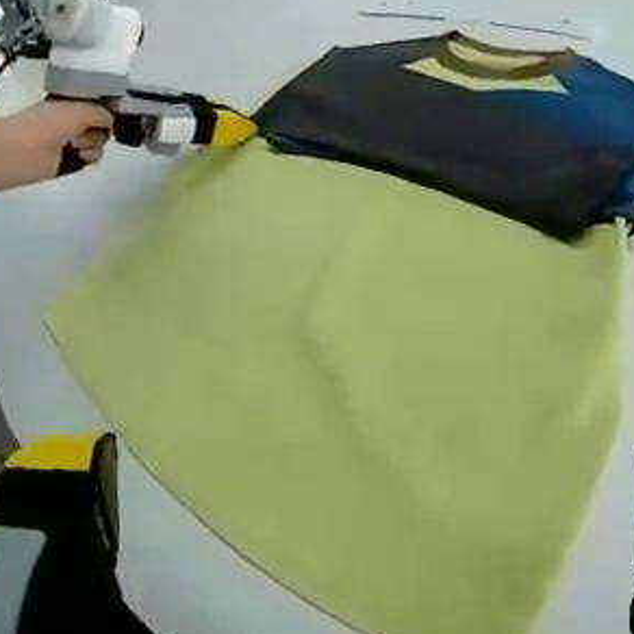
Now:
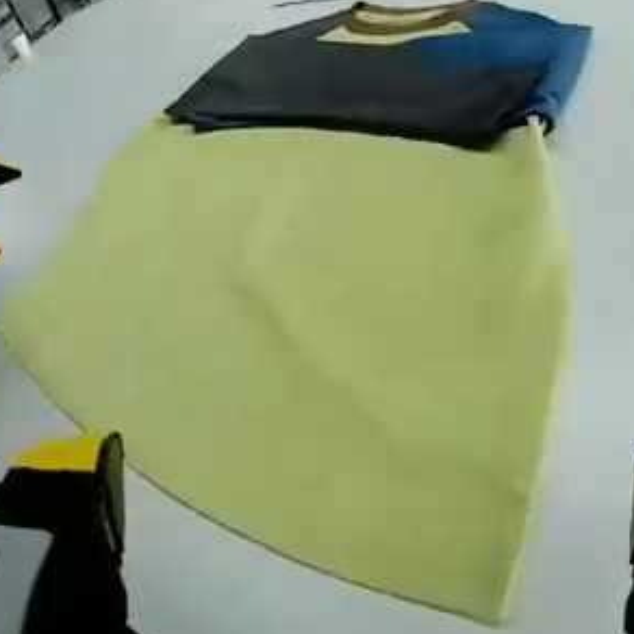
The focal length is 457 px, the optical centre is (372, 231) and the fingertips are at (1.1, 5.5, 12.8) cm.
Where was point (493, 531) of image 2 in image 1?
[505, 611]
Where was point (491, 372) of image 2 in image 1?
[536, 471]
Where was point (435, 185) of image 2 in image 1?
[510, 269]
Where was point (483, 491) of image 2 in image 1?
[502, 575]
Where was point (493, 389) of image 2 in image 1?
[535, 487]
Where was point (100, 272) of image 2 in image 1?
[162, 288]
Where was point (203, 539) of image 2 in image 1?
[229, 567]
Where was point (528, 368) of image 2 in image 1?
[570, 472]
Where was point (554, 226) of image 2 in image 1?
[620, 337]
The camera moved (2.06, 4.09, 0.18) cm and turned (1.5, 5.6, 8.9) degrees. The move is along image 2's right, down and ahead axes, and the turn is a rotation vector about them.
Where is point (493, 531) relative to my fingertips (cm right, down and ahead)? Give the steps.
In image 1: (505, 611)
Lens distortion: too large to triangulate
Depth by eye ≈ 12.3 cm
Right of the camera ≈ 3.9 cm
Down from the camera ≈ 9.8 cm
Offset = (right, down, depth) − fingertips = (3.9, 9.8, 12.3) − (1.1, 5.5, 12.8) = (2.8, 4.3, -0.5) cm
Between the fingers? no
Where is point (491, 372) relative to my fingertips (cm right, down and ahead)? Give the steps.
In image 1: (536, 471)
Lens distortion: too large to triangulate
Depth by eye ≈ 16.4 cm
Right of the camera ≈ 4.5 cm
Down from the camera ≈ 5.4 cm
Offset = (right, down, depth) − fingertips = (4.5, 5.4, 16.4) − (1.1, 5.5, 12.8) = (3.4, -0.1, 3.6) cm
Between the fingers? no
